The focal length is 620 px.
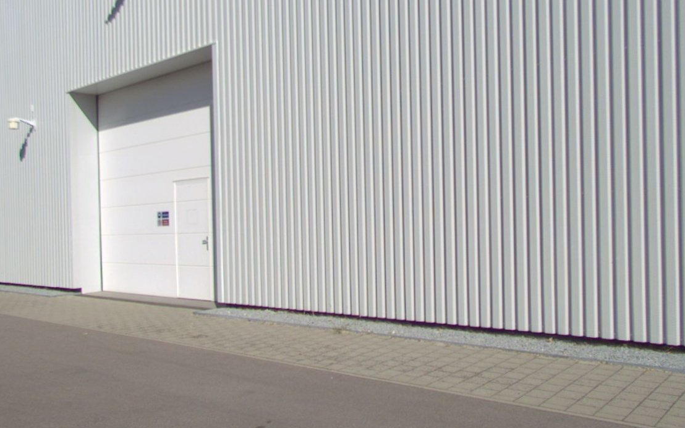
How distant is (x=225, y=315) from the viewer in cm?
946

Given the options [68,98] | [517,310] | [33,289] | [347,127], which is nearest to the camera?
[517,310]

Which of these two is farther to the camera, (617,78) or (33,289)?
(33,289)

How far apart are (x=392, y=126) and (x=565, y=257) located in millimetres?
2696

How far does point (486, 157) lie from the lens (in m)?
7.13

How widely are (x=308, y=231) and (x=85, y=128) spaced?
7.49 metres

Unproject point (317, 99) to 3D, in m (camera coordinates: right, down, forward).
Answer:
(-0.36, -1.57, 8.76)

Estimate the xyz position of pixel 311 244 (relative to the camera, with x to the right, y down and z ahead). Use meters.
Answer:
(-0.45, 0.43, 8.81)

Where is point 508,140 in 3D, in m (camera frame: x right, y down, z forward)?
(1.84, -0.80, 6.93)

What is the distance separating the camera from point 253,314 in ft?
30.6

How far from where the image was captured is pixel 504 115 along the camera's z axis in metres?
7.00

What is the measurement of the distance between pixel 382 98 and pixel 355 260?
83.2 inches

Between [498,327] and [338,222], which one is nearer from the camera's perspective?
[498,327]

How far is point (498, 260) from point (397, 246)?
1.39 meters

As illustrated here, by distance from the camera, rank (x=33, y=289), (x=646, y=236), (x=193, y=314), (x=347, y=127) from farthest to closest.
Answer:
(x=33, y=289)
(x=193, y=314)
(x=347, y=127)
(x=646, y=236)

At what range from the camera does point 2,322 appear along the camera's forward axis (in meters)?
9.79

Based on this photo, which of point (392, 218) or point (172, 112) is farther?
point (172, 112)

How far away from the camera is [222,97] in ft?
32.9

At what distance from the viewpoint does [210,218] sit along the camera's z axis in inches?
445

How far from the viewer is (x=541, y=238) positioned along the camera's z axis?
6.74m

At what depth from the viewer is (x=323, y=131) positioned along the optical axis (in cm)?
866

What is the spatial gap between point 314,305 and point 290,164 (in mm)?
2039

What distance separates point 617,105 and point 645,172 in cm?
71
